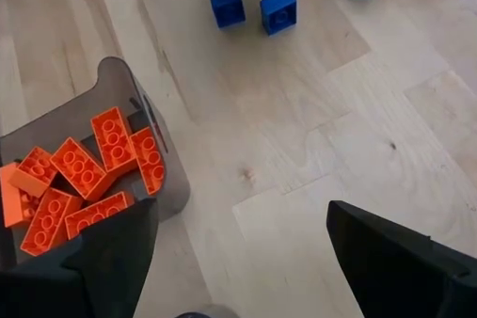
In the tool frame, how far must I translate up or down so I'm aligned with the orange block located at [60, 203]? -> Down: 9 centimetres
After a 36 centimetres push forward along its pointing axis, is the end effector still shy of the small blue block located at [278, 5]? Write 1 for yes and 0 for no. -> 0
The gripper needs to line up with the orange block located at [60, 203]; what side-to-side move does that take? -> Left: 16 centimetres
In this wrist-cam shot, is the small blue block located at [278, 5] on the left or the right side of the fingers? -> Right
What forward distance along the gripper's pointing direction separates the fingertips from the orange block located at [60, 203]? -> Roughly 16 centimetres
